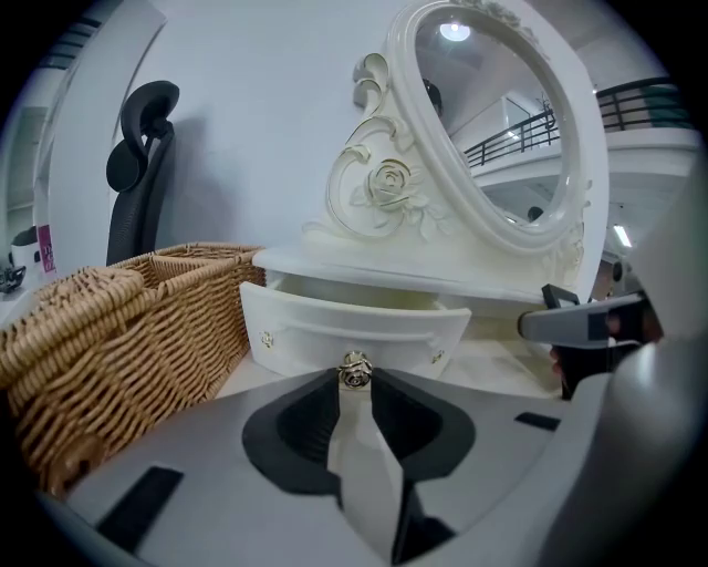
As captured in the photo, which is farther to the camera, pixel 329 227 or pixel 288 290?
pixel 329 227

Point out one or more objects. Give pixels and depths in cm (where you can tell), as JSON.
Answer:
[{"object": "mirror", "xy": [487, 123]}, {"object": "drawer", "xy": [352, 322], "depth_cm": 10.4}, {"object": "small metal knob", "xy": [354, 371], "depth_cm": 10.3}]

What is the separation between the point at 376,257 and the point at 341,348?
0.549 ft

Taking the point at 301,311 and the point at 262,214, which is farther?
the point at 262,214

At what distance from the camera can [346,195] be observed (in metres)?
0.22

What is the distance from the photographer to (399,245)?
9.70 inches

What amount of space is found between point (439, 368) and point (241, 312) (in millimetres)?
176

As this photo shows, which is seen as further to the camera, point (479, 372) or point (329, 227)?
point (329, 227)

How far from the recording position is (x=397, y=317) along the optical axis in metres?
0.10

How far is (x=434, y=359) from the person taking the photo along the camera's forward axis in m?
0.12

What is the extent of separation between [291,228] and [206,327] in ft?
0.75

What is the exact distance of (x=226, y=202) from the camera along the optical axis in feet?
0.84

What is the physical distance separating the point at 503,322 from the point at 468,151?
0.32 metres

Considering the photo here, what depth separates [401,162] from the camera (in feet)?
0.63

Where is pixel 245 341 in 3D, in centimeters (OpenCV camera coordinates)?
(-9.9, 5.1, 13.2)

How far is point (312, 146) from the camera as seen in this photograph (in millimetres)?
225

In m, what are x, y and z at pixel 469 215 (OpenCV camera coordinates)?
(0.179, -0.109, 0.218)

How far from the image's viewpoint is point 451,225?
0.770ft
